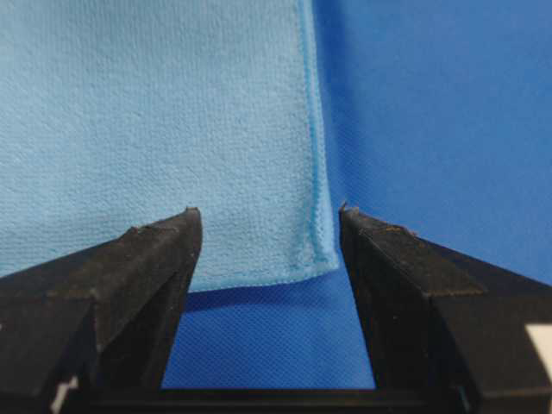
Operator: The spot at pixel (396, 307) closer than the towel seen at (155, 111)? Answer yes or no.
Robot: yes
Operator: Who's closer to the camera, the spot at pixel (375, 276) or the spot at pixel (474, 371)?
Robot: the spot at pixel (474, 371)
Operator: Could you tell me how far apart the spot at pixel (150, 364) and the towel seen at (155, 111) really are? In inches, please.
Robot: 4.2 inches
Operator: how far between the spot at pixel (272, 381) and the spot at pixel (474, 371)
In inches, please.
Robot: 4.9 inches
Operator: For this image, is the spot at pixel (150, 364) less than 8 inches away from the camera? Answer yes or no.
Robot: yes
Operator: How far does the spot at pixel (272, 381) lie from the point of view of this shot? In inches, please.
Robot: 7.8 inches
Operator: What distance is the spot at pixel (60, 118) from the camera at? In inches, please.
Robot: 8.0 inches
